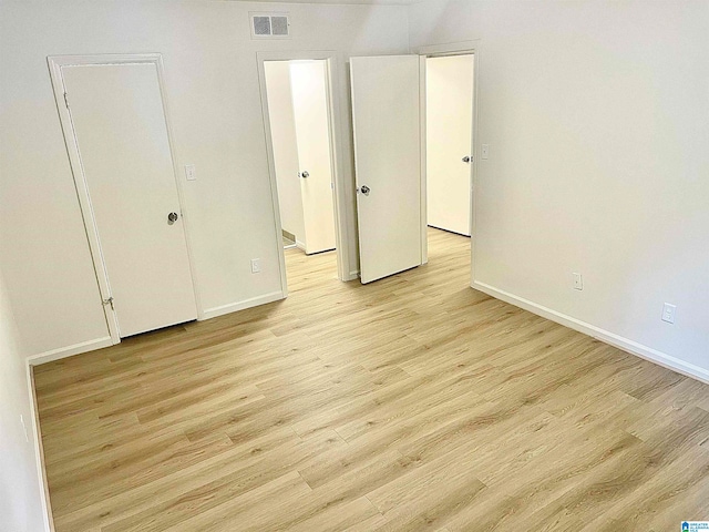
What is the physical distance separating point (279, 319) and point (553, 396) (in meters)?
2.17

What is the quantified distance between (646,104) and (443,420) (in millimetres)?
2163

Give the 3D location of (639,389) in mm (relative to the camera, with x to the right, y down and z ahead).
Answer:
(1660, 719, 2912)

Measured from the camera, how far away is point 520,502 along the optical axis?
218cm

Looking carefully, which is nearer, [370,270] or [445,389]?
[445,389]

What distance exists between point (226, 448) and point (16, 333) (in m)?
1.64

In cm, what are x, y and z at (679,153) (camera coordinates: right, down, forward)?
(182, -63, 280)

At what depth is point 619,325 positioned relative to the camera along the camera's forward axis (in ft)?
11.0

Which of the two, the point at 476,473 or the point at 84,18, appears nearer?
the point at 476,473

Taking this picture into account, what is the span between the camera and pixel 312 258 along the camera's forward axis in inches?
221

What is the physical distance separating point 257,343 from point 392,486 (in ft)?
5.76

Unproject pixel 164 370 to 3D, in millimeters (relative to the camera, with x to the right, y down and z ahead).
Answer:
(-1303, 718, 3434)

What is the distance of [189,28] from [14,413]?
277 cm

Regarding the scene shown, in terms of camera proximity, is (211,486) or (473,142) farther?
(473,142)

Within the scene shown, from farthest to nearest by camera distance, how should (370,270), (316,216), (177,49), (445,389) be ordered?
1. (316,216)
2. (370,270)
3. (177,49)
4. (445,389)

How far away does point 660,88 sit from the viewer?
2.82m

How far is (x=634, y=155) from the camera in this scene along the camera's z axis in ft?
9.96

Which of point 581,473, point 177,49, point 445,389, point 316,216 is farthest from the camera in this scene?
point 316,216

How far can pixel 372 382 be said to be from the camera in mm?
3143

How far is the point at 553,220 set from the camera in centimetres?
366

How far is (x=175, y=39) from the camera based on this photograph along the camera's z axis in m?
3.54

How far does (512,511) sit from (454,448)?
0.44 m

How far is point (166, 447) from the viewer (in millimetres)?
2666
